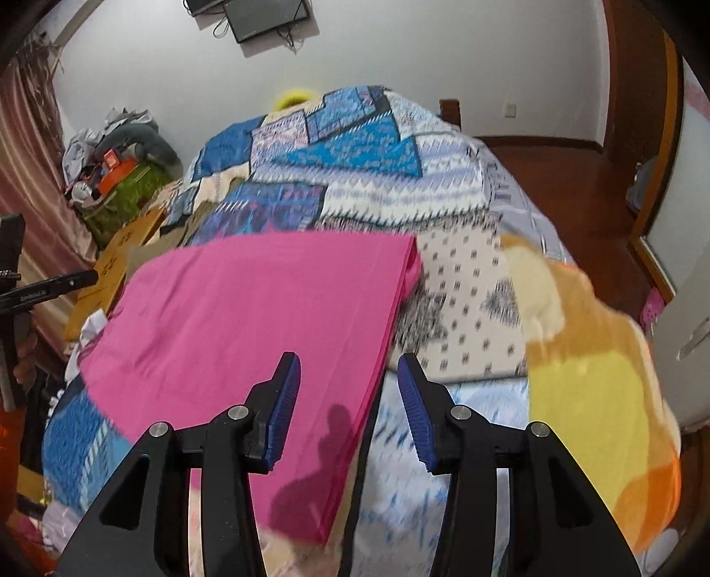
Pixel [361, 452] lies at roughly 15.8 centimetres from the camera.
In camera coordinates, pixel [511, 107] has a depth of 117.4 centimetres.
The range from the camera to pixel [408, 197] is 36.7 centimetres.
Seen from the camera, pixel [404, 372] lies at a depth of 10.4 centimetres.
